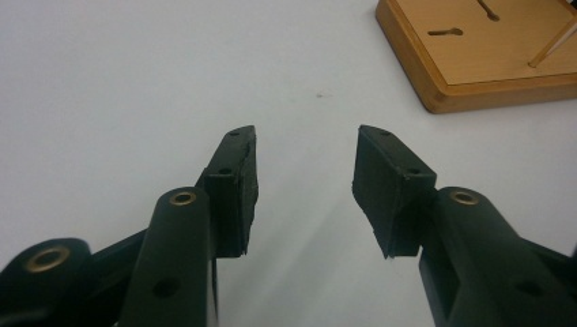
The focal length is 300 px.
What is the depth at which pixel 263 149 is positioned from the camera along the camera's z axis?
0.616 feet

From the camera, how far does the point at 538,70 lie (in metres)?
0.221

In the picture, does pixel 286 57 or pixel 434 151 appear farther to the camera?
pixel 286 57

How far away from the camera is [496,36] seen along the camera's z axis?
0.237 m

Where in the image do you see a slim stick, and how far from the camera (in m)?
(551, 47), 0.210 m

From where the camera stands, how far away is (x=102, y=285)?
0.062m

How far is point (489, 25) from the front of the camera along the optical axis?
0.798 ft

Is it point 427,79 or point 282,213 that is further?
point 427,79

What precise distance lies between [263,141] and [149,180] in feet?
0.235

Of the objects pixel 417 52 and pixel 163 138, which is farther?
pixel 417 52

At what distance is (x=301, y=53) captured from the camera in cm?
23.6

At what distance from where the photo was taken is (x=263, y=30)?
0.807ft

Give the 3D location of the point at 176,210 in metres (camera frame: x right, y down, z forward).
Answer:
(-0.027, 0.011, 0.071)

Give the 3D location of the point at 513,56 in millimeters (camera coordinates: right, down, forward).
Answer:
(173, -83, 226)

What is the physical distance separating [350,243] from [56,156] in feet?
0.581

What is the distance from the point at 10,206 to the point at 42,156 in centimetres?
3.2

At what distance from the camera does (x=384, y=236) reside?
88mm

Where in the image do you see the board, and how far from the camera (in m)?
(476, 61), 0.218 m

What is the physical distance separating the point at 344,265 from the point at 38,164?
0.182 metres
